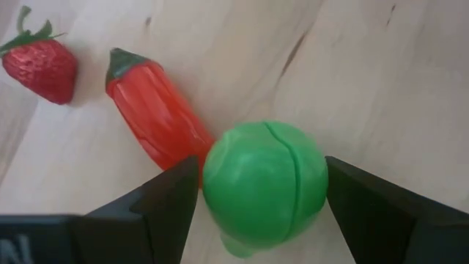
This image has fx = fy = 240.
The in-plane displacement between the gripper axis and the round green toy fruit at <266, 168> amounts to 0.2 centimeters to the right and 1.1 centimeters up.
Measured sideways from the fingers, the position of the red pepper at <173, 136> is 3.9 centimeters to the left.
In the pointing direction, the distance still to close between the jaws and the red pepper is 0.9 centimeters.
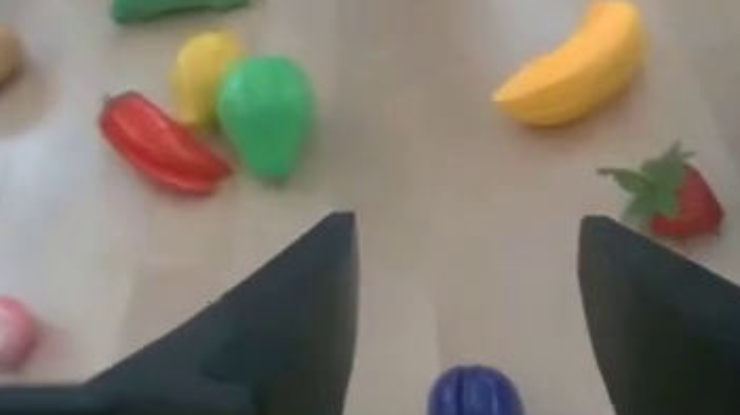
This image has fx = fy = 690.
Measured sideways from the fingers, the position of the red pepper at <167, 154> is 13.7 centimeters to the left.
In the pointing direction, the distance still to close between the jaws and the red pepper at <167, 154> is 22.9 centimeters.
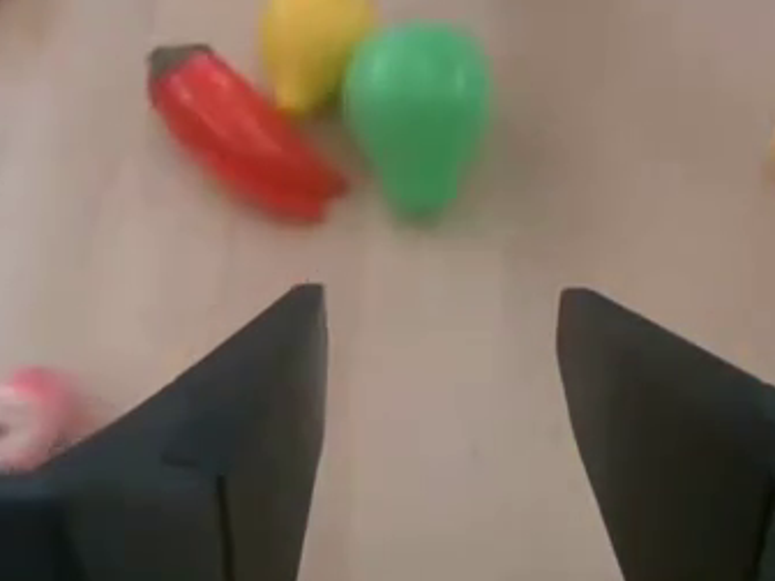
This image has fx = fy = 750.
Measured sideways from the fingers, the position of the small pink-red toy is 11.7 centimeters to the left.
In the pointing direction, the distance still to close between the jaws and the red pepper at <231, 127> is 15.2 centimeters.
